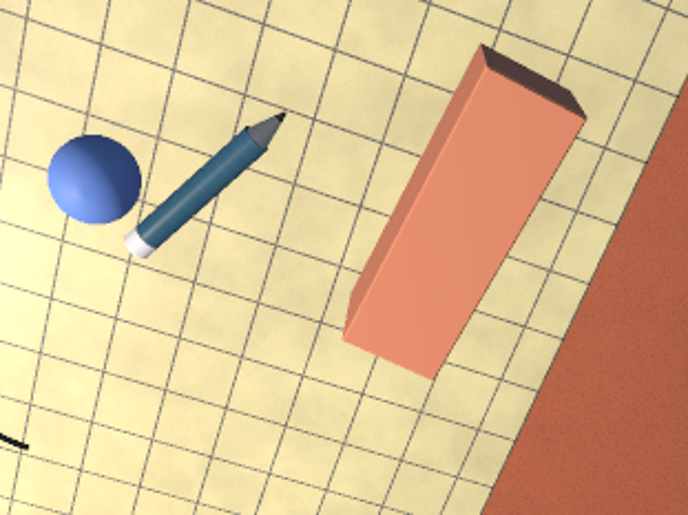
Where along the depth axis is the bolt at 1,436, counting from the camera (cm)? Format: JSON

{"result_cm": 54.8}

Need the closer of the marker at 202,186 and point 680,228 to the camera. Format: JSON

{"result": "marker at 202,186"}

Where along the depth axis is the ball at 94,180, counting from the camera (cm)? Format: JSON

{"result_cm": 44.6}

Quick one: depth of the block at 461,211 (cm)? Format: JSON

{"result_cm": 41.7}

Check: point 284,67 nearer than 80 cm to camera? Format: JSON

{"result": true}

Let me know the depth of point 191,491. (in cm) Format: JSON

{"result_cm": 55.8}

